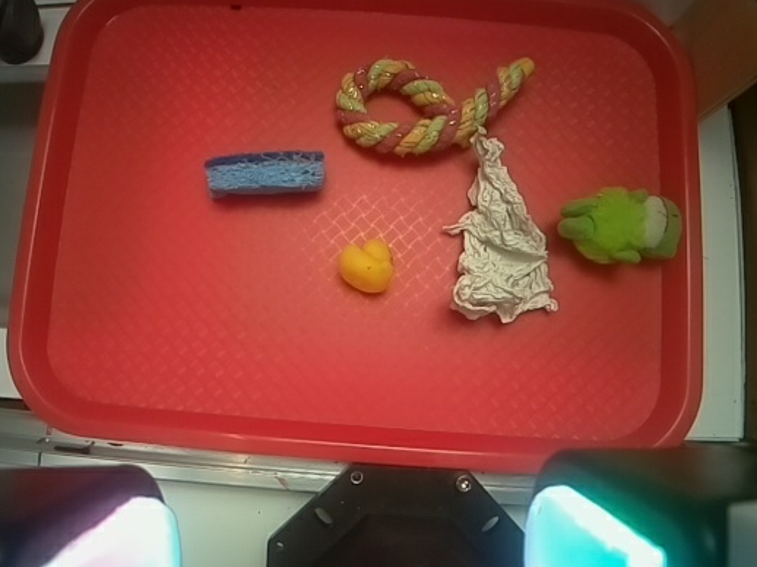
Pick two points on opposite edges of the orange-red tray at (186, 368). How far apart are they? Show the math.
True span ≈ 41.5 cm
Opposite edges: (27, 193), (699, 242)
Span in the image = √((699 − 27)² + (242 − 193)²) = 674 px
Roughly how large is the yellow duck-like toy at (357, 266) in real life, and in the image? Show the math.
True span ≈ 3.2 cm
Opposite edges: (338, 266), (393, 266)
Span in the image = 393 − 338 = 55 px
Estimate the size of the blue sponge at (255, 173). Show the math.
True span ≈ 7.0 cm
Opposite edges: (207, 176), (325, 170)
Span in the image = √((325 − 207)² + (176 − 170)²) = 118 px
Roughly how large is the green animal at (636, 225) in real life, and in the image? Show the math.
True span ≈ 7.2 cm
Opposite edges: (557, 225), (681, 225)
Span in the image = 681 − 557 = 124 px
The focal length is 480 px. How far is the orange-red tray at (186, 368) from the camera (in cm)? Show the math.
Depth = focal length × true span ÷ span in the image = 480 × 41.5 ÷ 674 = 29.6 cm
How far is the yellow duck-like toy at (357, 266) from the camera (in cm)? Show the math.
Depth = focal length × true span ÷ span in the image = 480 × 3.2 ÷ 55 = 27.9 cm
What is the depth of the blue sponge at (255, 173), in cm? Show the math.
Depth = focal length × true span ÷ span in the image = 480 × 7.0 ÷ 118 = 28.5 cm
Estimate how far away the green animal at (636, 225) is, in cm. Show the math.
Depth = focal length × true span ÷ span in the image = 480 × 7.2 ÷ 124 = 27.9 cm
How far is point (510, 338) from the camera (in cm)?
29.2
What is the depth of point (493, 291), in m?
0.268
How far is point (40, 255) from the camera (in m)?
0.293
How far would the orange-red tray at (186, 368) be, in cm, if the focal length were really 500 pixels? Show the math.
Depth = focal length × true span ÷ span in the image = 500 × 41.5 ÷ 674 = 30.8 cm
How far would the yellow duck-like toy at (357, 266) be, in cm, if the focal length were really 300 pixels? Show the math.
Depth = focal length × true span ÷ span in the image = 300 × 3.2 ÷ 55 = 17.5 cm
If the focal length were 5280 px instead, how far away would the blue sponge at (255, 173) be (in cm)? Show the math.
Depth = focal length × true span ÷ span in the image = 5280 × 7.0 ÷ 118 = 313.2 cm
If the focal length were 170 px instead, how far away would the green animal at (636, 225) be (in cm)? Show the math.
Depth = focal length × true span ÷ span in the image = 170 × 7.2 ÷ 124 = 9.9 cm
